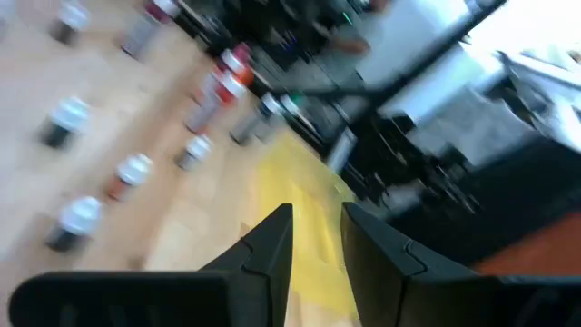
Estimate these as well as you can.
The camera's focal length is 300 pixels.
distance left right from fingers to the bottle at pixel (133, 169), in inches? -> 5.5 inches to the left
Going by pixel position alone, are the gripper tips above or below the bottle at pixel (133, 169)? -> below
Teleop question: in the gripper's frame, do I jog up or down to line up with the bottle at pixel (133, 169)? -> down
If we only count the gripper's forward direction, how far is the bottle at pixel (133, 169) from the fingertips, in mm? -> 123 millimeters
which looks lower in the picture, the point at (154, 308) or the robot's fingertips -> the point at (154, 308)
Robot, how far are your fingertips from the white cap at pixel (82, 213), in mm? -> 156 millimeters
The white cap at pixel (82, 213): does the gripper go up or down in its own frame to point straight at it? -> down
